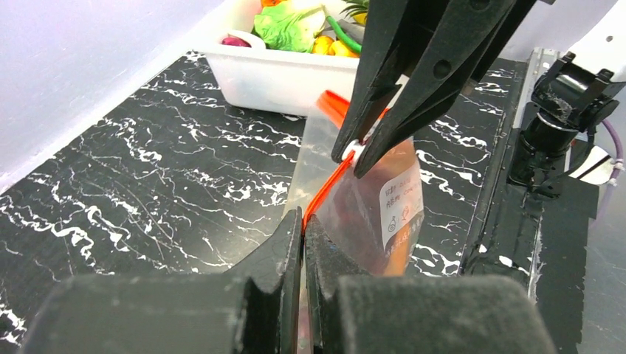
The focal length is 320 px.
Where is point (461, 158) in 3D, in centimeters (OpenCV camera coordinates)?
(24.6, -3.4, 50.9)

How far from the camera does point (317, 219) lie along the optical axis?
131 millimetres

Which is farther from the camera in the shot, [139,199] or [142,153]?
[142,153]

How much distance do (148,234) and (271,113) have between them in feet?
0.993

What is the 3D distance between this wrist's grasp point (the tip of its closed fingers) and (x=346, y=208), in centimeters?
5.6

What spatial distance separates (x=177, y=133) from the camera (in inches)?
23.45

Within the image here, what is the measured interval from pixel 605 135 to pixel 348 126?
0.566 m

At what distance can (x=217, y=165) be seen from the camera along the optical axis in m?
0.539

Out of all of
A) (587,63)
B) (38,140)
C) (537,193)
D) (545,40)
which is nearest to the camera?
(587,63)

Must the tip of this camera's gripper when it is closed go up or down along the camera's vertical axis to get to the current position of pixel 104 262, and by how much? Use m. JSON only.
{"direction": "down", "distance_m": 0.096}

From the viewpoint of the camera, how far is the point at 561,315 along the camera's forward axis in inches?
14.07

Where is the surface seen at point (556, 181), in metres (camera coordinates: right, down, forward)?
(0.364, 0.003, 0.460)

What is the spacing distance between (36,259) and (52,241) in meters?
0.029

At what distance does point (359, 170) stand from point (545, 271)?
34.5cm

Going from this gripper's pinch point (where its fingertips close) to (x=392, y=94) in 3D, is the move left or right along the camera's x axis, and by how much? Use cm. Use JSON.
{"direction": "right", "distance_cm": 5.5}

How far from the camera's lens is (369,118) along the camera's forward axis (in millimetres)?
191

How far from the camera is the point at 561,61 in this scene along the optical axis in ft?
1.362

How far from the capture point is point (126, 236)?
466 millimetres

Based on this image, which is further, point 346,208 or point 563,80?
point 563,80

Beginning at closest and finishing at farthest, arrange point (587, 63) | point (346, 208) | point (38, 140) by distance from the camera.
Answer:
1. point (346, 208)
2. point (587, 63)
3. point (38, 140)

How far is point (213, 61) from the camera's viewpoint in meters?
0.533

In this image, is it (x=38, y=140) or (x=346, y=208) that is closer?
(x=346, y=208)

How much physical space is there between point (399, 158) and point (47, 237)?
526 mm

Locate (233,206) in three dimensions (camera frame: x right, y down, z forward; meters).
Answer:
(-0.111, 0.041, 0.484)

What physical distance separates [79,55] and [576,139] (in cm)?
88.3

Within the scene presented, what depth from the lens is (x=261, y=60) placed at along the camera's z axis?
0.491m

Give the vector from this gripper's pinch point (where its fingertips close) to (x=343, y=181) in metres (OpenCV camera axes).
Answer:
(0.024, -0.018, 0.044)
